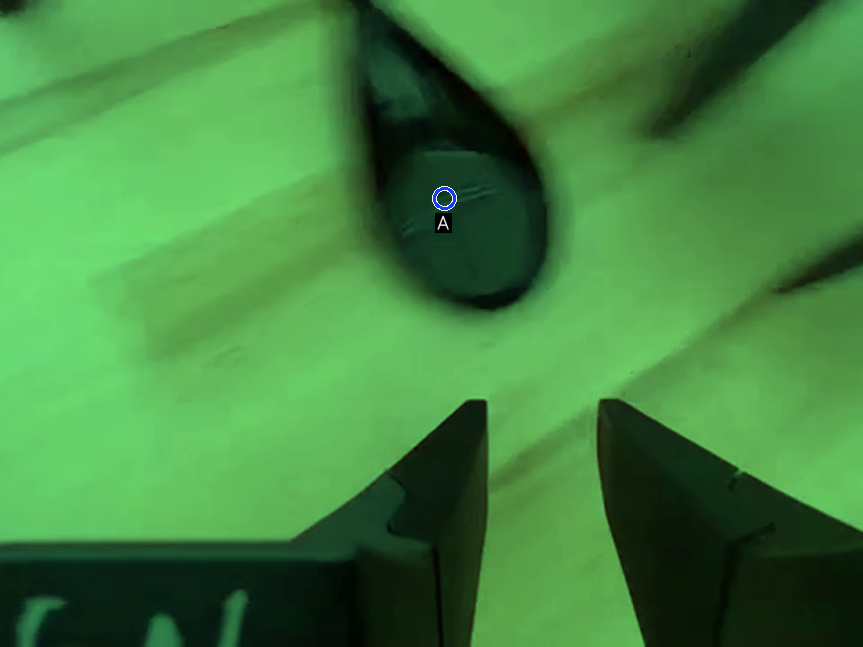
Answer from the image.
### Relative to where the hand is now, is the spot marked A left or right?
Easy: left.

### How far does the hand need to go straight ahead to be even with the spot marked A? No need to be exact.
6 cm.

